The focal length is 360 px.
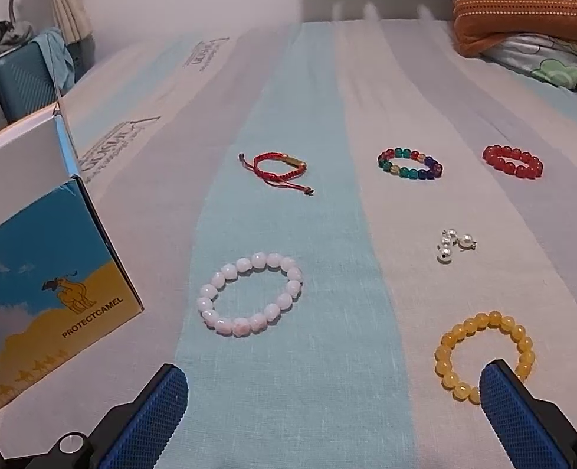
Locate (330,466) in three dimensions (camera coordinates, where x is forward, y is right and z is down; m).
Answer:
(0.160, 0.019, 0.120)

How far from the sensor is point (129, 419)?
0.075 m

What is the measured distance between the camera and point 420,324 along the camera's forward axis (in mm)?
219

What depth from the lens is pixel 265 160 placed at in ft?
1.332

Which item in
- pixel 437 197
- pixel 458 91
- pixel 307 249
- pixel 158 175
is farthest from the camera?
pixel 458 91

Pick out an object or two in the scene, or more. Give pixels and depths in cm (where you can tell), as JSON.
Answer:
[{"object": "red bead bracelet", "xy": [512, 160]}, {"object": "yellow bead bracelet", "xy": [484, 355]}, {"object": "folded quilt", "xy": [571, 18], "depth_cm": 55.2}, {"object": "multicolour bead bracelet", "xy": [409, 163]}, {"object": "pink-white bead bracelet", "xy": [251, 293]}]

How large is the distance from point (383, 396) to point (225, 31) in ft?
4.054

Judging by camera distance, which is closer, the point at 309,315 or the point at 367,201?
the point at 309,315

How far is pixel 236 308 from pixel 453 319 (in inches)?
5.85

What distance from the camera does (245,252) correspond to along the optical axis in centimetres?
29.0

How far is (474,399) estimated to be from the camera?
172mm

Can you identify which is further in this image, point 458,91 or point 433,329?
point 458,91

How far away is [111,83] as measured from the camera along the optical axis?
2.928 feet

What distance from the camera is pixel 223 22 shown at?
113.3 centimetres

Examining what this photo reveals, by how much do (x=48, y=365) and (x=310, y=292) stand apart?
8.18 inches

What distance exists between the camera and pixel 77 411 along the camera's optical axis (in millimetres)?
193

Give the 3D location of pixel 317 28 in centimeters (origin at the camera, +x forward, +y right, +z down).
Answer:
(104.5, 7.5, -67.4)

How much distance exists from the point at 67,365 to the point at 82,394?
0.032 metres
